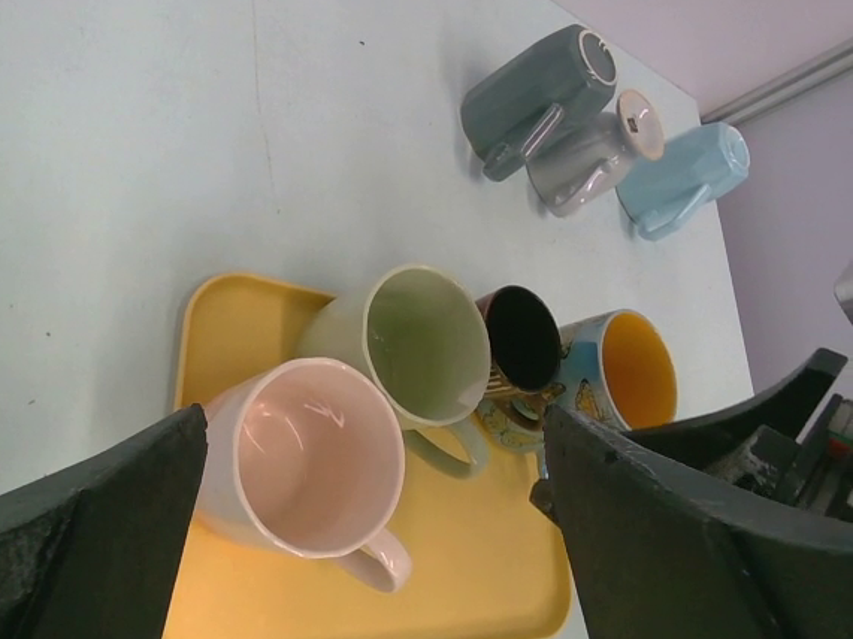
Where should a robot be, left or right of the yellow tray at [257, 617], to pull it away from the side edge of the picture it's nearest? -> Right
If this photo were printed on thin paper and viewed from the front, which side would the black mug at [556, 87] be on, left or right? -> Right
